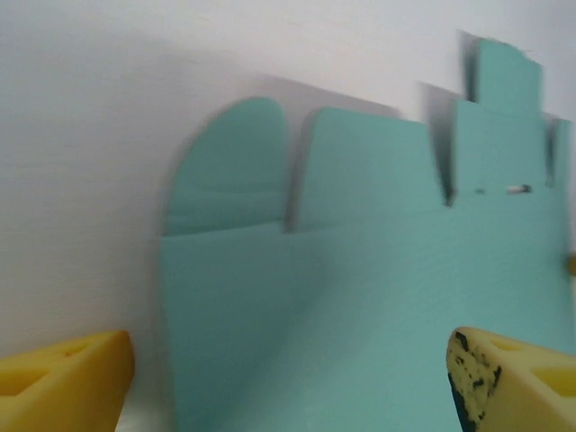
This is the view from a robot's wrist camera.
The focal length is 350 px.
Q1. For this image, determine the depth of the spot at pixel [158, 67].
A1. Approx. 103 mm.

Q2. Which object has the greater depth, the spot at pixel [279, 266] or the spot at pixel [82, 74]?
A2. The spot at pixel [279, 266].

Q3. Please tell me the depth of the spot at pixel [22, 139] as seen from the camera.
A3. Approx. 84 mm.

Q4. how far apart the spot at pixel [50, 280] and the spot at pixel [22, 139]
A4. Approx. 35 mm.

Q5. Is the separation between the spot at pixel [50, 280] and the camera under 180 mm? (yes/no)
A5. Yes.

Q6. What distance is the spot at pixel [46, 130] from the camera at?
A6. Approx. 87 mm.

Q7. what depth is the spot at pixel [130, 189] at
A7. Approx. 98 mm.

